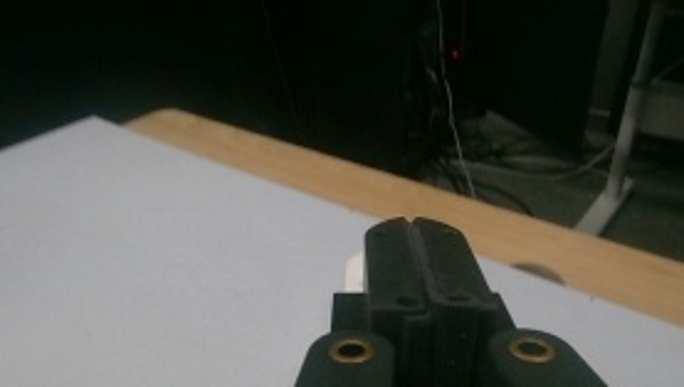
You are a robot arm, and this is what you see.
Prompt: How much distance lies between the spot at <625, 237> and the spot at <588, 154>, point to point, in meters?
Response: 0.57 m

Prompt: Out of the spot at <485, 40> and the spot at <625, 237>, which is closer in?
Response: the spot at <625, 237>

Prompt: Which is at less depth: the spot at <588, 154> or the spot at <324, 117>?
Response: the spot at <324, 117>

Prompt: Out of the spot at <149, 126> and the spot at <648, 117>, which one is the farther away?
Response: the spot at <648, 117>

